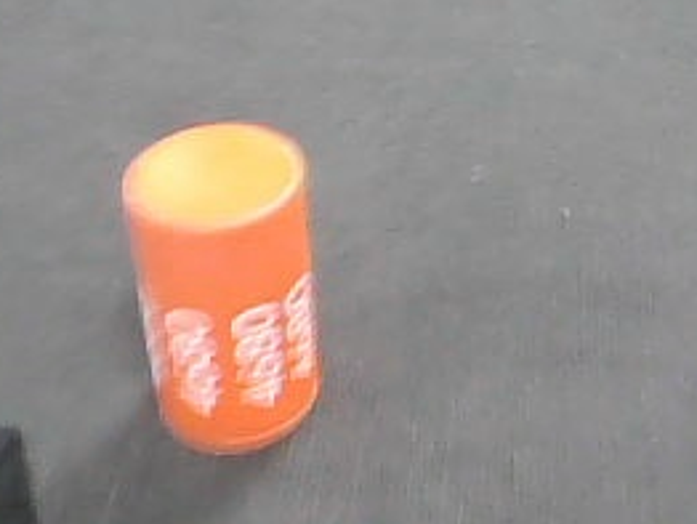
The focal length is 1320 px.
What's the camera's distance to the orange cylinder?
(A) 13 inches (B) 9 inches (C) 19 inches
Answer: A
teleop here, will the orange cylinder fit between the pads at 0.9 inches open?
(A) No (B) Yes
Answer: A
Tell me how long the orange cylinder is, end to end.
(A) 16 inches (B) 10 inches (C) 6 inches (D) 3 inches
Answer: D
